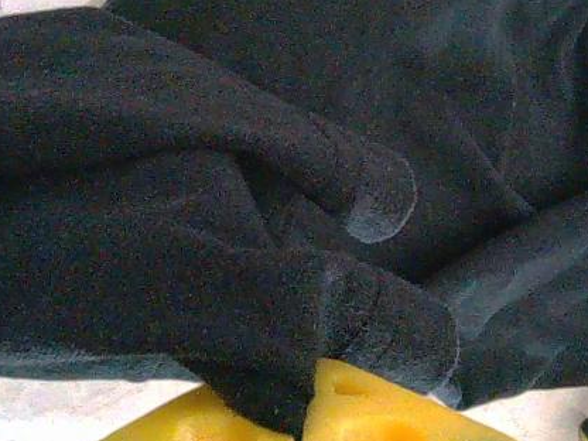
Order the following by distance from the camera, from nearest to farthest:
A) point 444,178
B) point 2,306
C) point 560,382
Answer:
point 2,306 < point 444,178 < point 560,382

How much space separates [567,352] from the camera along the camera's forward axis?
1.172 feet

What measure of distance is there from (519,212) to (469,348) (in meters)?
0.077

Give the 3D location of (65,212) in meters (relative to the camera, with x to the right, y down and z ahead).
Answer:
(-0.038, -0.001, 0.092)

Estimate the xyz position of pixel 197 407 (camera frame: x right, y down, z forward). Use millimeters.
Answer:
(-13, 25, 75)

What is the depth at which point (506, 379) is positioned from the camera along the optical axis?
1.035ft

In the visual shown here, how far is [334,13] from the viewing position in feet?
0.691

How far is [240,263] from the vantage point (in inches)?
3.29

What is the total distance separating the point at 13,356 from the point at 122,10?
0.401ft

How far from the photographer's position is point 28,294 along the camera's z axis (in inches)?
3.25

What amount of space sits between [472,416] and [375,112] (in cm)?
20.3

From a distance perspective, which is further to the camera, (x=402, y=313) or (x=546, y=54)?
(x=546, y=54)

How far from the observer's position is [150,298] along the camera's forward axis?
0.268ft

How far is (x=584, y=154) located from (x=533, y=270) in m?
0.090

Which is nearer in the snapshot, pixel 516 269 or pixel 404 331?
pixel 404 331

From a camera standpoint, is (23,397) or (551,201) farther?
(551,201)

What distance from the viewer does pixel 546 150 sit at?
31.9cm

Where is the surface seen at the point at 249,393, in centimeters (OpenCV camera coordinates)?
(-0.6, 2.4, 7.8)

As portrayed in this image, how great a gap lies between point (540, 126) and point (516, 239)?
2.92 inches

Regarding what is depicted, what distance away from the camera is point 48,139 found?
97mm

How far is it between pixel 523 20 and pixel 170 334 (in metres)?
0.268

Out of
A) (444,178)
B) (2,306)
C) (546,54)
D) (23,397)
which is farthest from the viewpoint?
(546,54)

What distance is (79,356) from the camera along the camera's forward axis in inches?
3.17
